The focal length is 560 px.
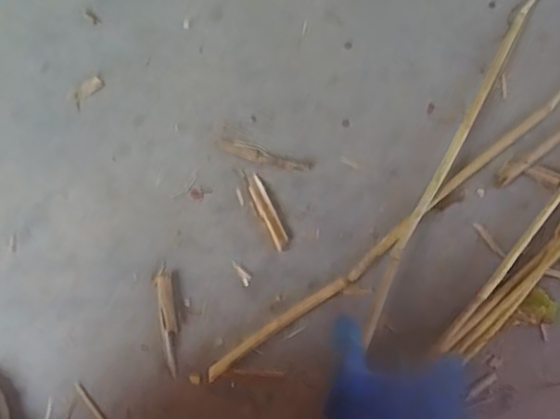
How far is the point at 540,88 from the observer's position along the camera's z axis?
63.1cm

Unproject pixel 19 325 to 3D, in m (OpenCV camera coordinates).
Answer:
(-0.279, 0.125, 0.595)

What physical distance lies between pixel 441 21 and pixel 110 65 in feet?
1.282

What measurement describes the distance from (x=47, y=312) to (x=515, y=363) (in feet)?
1.633

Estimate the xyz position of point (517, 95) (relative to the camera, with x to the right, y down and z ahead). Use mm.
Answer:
(270, -130, 631)

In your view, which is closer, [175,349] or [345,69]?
[175,349]

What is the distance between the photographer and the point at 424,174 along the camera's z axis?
623 mm

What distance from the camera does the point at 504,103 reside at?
63.1 cm

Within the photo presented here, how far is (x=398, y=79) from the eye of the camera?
0.645m

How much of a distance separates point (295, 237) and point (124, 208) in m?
0.190

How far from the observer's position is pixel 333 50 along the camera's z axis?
0.649 m

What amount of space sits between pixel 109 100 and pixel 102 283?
8.17 inches

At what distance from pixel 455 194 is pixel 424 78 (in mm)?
142

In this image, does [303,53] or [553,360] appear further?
[303,53]

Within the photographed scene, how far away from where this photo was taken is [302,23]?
25.87 inches

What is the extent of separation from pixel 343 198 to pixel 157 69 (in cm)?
26.2

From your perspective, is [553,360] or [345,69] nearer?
[553,360]

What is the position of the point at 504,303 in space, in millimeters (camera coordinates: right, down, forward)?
(232, 97, 574)

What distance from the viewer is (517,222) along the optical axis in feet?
1.969

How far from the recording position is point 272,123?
0.627m

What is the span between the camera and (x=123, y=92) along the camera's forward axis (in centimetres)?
63.8
